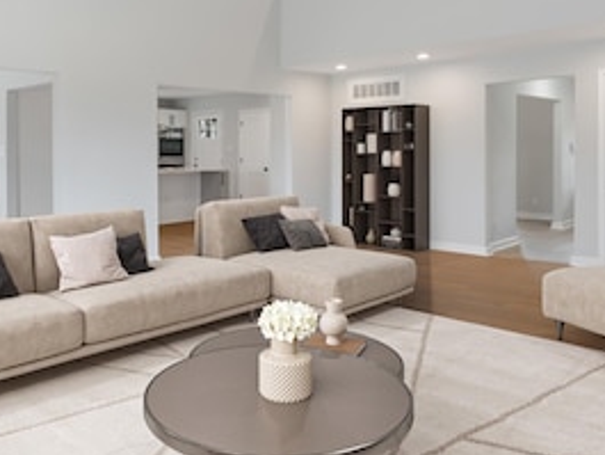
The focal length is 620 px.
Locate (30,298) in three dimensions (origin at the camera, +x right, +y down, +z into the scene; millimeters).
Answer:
(-1585, 397, 3562)

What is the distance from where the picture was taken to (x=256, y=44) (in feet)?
25.0

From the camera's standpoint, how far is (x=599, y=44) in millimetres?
6535

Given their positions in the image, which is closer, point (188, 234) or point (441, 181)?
point (441, 181)

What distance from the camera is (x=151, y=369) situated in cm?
367

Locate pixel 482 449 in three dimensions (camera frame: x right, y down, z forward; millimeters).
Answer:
(754, 923, 2860)

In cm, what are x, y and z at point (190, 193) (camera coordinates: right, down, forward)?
(-200, -64, 1079)

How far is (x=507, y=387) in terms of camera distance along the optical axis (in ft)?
11.6

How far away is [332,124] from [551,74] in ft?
9.94

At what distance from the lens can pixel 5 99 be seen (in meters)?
7.39

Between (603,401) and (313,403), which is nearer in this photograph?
(313,403)

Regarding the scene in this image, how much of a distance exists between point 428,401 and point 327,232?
235 cm

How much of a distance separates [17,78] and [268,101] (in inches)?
157

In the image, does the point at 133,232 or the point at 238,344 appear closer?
the point at 238,344

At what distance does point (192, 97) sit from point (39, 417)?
8299 mm

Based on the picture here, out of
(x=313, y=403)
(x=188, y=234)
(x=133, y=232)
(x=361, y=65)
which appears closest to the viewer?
(x=313, y=403)

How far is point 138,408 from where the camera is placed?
3.15 meters

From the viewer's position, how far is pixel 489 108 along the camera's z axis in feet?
24.7

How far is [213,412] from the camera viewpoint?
234cm

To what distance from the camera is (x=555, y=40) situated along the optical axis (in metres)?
6.34

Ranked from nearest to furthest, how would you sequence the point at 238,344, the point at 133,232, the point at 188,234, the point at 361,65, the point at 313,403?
the point at 313,403 → the point at 238,344 → the point at 133,232 → the point at 361,65 → the point at 188,234

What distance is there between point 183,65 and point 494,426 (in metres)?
5.03

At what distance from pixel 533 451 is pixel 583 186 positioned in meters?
4.65
